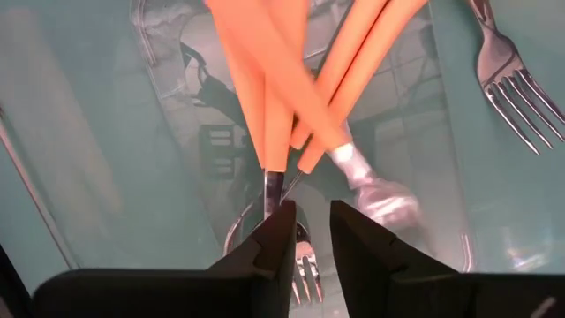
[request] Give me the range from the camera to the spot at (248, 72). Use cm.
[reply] 13 cm from the camera.
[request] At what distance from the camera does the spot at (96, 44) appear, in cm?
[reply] I'd estimate 14 cm.
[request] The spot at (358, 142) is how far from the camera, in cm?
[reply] 16 cm from the camera.
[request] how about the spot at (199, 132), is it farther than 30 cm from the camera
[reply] nope
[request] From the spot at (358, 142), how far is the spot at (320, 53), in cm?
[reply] It's about 5 cm.
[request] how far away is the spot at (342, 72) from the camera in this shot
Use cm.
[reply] The depth is 13 cm.
